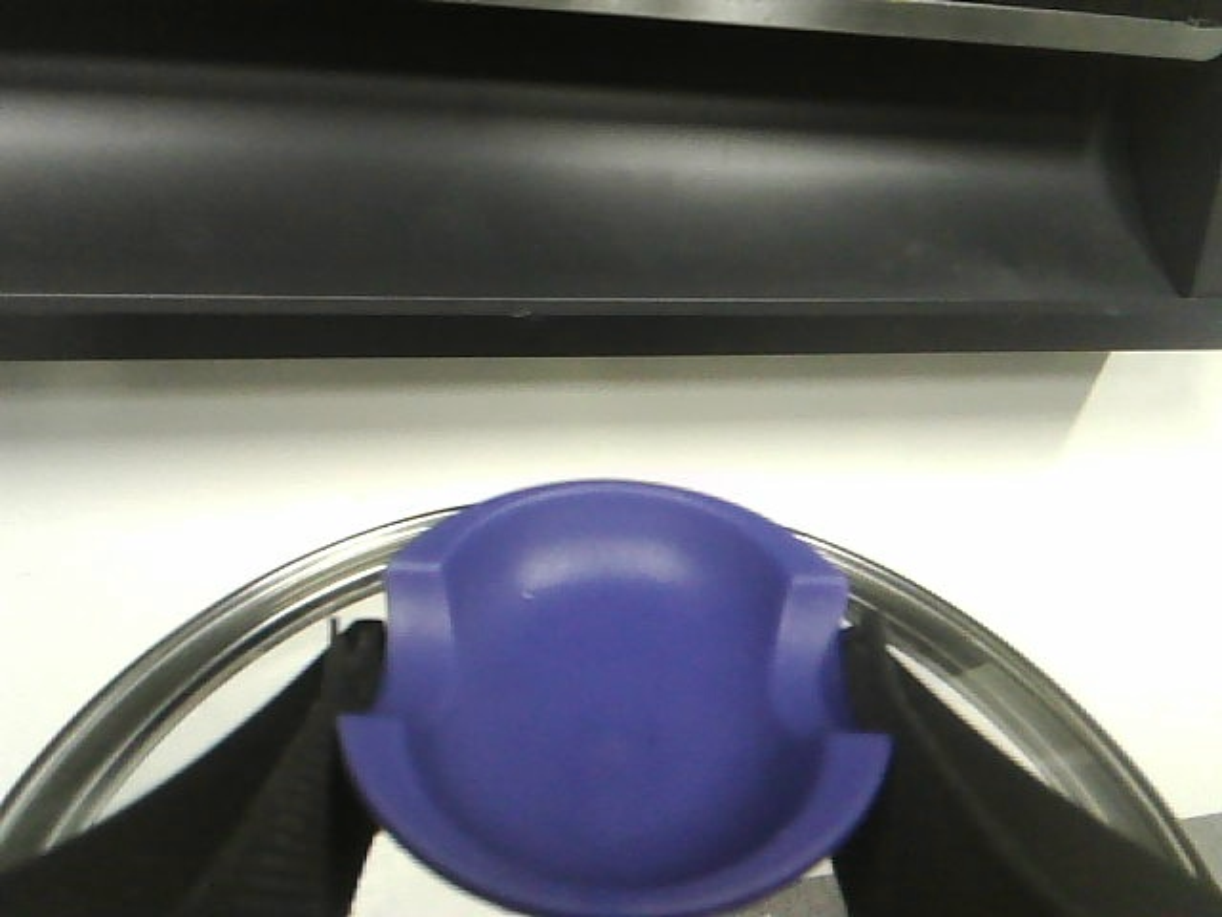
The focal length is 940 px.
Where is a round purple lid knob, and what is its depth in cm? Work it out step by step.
Location: (604, 730)
Opposite edges: (377, 699), (844, 699)
Size in pixels = 844 − 377 = 467 px
True size ≈ 5.3 cm
Distance from the camera = focal length × true size ÷ size in pixels = 940 × 5.3 ÷ 467 = 10.7 cm
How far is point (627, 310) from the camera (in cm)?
34.8
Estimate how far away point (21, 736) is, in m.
0.40
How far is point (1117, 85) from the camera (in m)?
0.42
